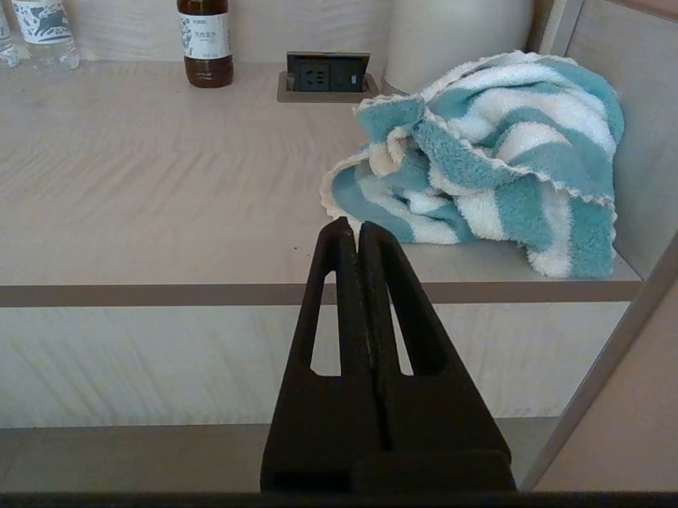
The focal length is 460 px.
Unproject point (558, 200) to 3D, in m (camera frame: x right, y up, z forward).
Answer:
(0.139, 0.034, 0.291)

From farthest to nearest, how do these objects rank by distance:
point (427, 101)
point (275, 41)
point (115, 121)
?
point (275, 41), point (115, 121), point (427, 101)

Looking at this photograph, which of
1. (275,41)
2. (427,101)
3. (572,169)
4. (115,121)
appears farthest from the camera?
(275,41)

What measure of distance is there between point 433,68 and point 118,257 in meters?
0.338

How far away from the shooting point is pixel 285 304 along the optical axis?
0.315 m

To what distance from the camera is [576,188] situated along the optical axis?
0.274 meters

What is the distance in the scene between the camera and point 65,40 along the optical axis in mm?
638

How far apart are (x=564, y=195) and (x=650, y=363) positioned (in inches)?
6.45

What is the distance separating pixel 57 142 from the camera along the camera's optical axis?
475 millimetres

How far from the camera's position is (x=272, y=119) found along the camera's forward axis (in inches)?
21.20

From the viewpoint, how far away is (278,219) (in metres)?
0.377

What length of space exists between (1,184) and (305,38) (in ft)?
1.532

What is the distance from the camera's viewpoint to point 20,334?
31.3cm

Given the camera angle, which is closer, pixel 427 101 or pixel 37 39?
pixel 427 101

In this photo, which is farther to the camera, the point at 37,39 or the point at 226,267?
the point at 37,39

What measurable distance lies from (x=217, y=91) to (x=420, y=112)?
1.244 feet

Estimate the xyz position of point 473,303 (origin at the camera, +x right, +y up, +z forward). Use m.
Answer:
(0.094, -0.035, 0.321)

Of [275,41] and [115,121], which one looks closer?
[115,121]

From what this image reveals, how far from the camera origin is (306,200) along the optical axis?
1.318ft

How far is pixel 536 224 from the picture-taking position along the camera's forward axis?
0.296 metres

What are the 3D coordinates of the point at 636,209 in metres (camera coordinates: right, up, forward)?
(0.215, 0.032, 0.333)

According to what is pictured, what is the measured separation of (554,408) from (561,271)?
170 millimetres

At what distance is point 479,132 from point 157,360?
0.296 meters
